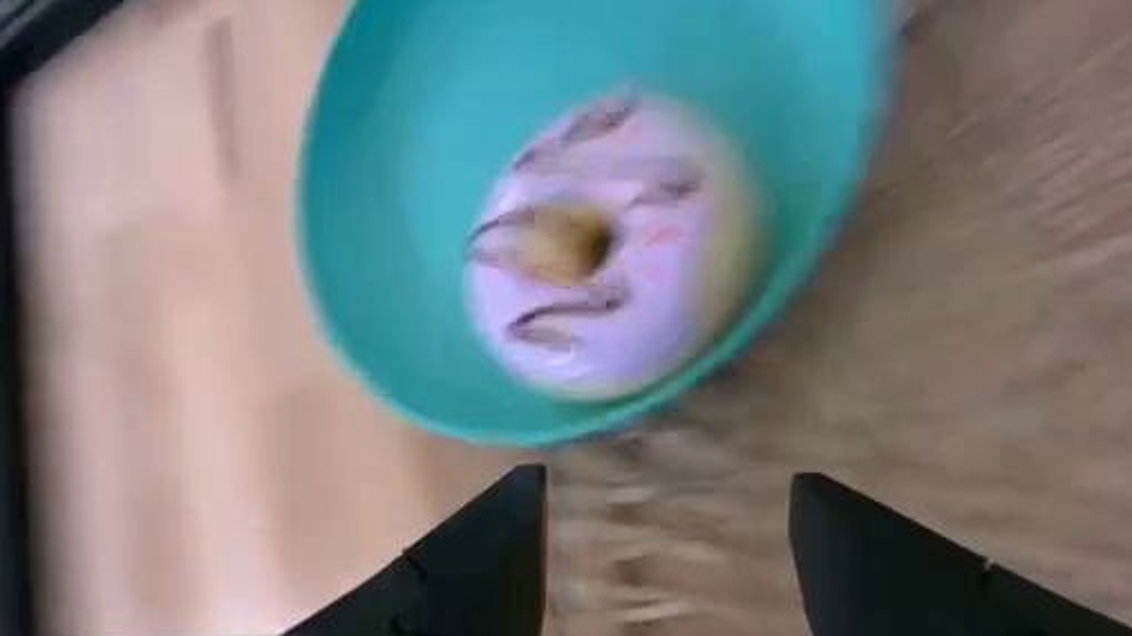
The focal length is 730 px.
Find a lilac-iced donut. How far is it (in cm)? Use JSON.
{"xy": [614, 236], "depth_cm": 17.7}
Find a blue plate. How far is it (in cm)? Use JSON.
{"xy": [479, 45], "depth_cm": 25.1}
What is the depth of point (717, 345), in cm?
17.3
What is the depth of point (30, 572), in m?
0.326
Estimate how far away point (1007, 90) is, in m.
0.182
